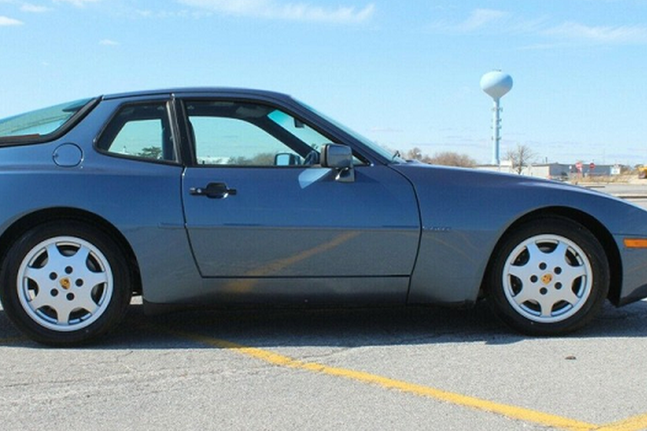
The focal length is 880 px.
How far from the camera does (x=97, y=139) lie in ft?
16.3

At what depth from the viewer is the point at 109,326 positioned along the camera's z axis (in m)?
4.85

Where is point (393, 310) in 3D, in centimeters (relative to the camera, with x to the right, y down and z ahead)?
(48, 66, 615)

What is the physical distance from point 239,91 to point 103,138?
852 mm

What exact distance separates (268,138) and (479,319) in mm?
1922

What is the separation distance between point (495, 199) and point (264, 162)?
1.36 metres

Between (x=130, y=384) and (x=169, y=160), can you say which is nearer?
(x=130, y=384)

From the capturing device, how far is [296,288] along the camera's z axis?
4.98m

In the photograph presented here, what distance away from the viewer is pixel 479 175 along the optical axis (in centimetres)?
527

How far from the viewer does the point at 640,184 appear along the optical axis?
2692 inches

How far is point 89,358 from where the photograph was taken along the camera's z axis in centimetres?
460

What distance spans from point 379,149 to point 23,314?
228 cm

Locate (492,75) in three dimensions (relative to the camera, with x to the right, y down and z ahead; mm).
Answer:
(14123, -11739, 74504)

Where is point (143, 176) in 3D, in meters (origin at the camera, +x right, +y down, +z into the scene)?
(-1.02, -0.22, 4.91)

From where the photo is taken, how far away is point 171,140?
199 inches

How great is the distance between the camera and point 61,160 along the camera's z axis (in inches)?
193

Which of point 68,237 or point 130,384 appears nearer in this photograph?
point 130,384

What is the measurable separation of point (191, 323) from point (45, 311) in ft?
3.56

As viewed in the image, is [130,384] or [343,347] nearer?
[130,384]

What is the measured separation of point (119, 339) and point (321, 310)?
5.15ft

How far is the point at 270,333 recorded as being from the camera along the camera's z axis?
5286mm
